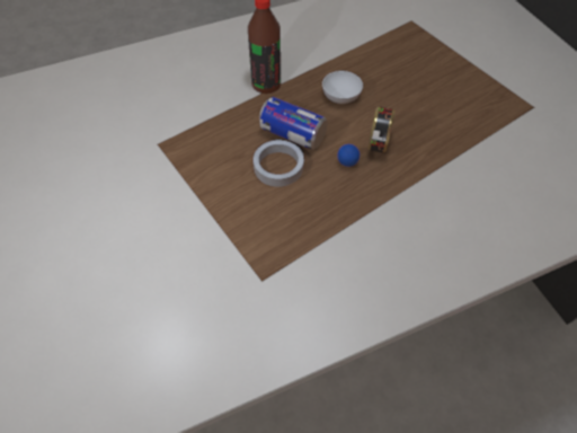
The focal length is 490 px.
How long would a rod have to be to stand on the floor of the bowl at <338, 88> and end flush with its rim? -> 32 mm.
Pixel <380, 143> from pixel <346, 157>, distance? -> 68 mm.
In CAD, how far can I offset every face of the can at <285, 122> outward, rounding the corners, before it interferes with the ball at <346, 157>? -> 45 mm.
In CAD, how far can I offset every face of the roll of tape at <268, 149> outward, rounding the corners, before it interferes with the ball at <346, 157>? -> 65 mm.
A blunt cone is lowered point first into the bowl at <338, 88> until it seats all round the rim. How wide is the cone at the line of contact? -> 81 mm.
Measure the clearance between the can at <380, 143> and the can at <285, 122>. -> 86 mm.
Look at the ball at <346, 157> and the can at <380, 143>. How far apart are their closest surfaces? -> 20 mm.
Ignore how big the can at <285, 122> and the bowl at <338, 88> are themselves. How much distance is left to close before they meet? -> 74 mm.
